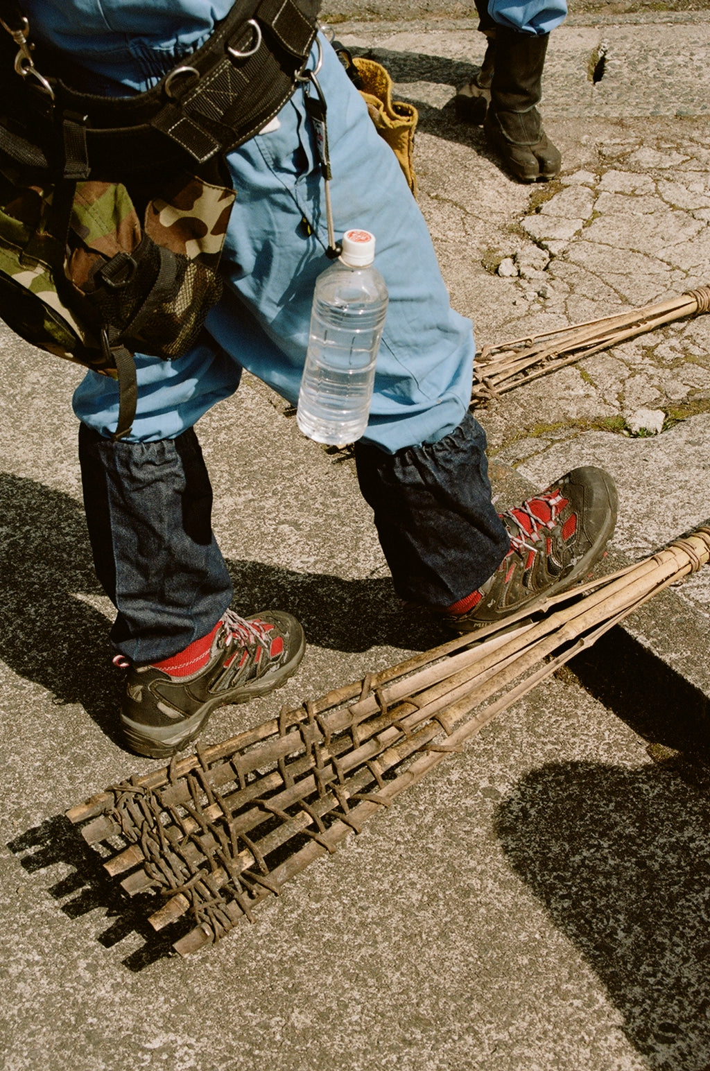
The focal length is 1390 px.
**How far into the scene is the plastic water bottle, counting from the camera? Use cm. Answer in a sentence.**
From the lens, the plastic water bottle is about 141 centimeters away.

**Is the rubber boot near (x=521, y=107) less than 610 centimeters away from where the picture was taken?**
yes

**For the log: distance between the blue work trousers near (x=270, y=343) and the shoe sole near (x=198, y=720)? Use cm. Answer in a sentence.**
The blue work trousers near (x=270, y=343) and the shoe sole near (x=198, y=720) are 46 centimeters apart.

